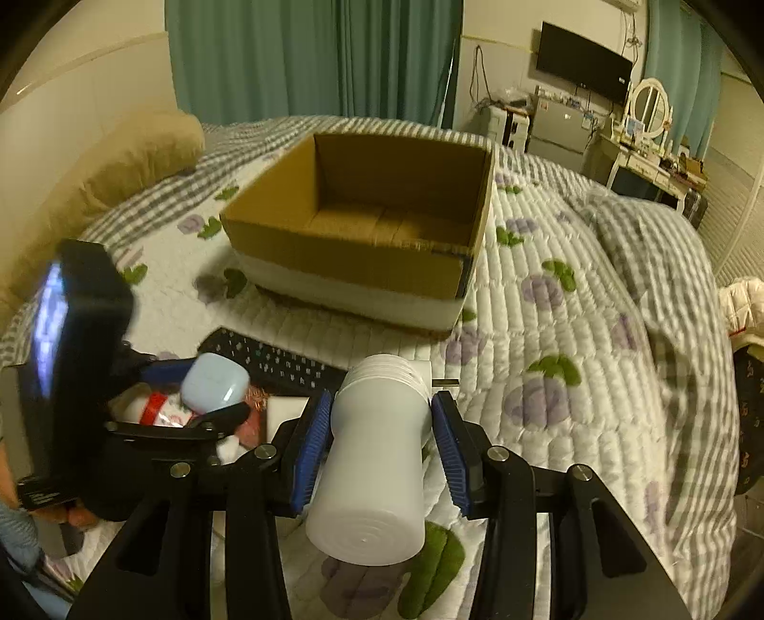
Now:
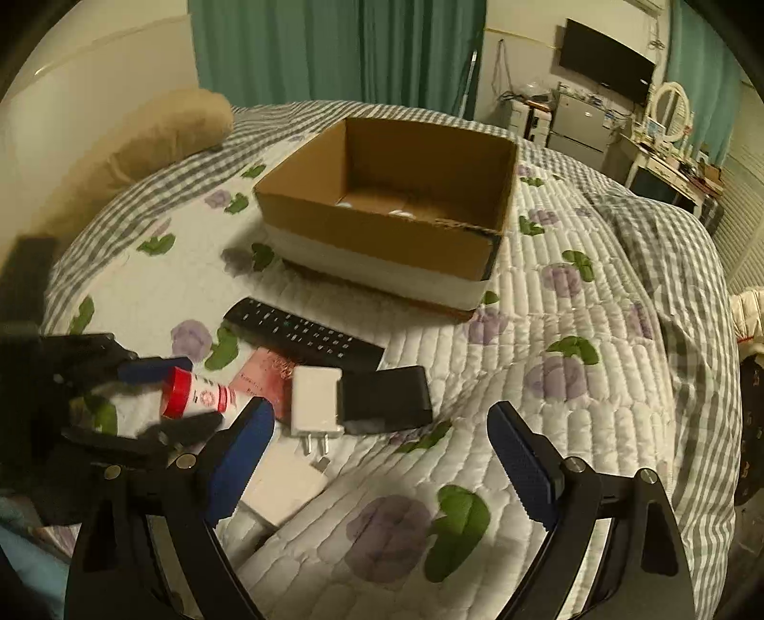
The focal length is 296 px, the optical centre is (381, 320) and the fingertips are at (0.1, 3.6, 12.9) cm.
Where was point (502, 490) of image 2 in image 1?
[477, 526]
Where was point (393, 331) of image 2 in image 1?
[367, 356]
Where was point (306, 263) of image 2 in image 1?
[278, 289]
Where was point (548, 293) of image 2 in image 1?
[528, 307]
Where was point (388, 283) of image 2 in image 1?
[361, 306]
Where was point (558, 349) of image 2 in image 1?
[539, 369]
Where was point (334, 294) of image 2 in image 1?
[307, 319]
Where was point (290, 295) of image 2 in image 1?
[262, 323]
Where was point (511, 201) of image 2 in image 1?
[487, 212]
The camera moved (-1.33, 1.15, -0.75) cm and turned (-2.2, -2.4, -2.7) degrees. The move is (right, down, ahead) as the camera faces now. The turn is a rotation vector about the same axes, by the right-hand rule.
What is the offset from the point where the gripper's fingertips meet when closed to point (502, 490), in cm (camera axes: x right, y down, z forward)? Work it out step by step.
Match in image 1: (477, 526)
Lens distortion: too large to triangulate
Estimated depth ≈ 11.9 cm
Right of the camera ≈ 5.9 cm
Down from the camera ≈ 8.4 cm
Offset = (right, down, depth) - fingertips = (5.9, 8.4, 11.9) - (0.1, 3.6, 12.9) = (5.8, 4.8, -1.0) cm
Between the fingers? no
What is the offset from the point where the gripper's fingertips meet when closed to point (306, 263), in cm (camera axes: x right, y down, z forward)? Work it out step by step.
Match in image 1: (278, 289)
Lens distortion: too large to triangulate
Estimated depth ≈ 28.3 cm
Right of the camera ≈ -7.4 cm
Down from the camera ≈ -5.6 cm
Offset = (right, down, depth) - fingertips = (-7.4, -5.6, 28.3) - (0.1, 3.6, 12.9) = (-7.5, -9.2, 15.4) cm
Between the fingers? no
